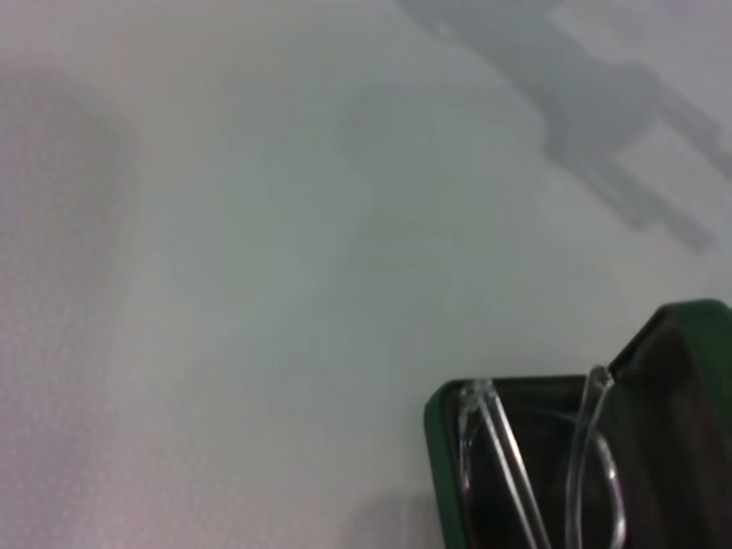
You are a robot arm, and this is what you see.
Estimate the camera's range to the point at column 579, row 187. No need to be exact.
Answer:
about 31 cm
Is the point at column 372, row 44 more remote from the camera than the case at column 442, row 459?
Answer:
yep
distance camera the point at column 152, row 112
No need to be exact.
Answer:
about 26 cm
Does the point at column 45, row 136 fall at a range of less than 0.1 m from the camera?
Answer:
nope
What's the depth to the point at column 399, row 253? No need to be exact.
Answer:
about 26 cm
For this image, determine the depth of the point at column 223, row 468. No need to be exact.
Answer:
about 21 cm
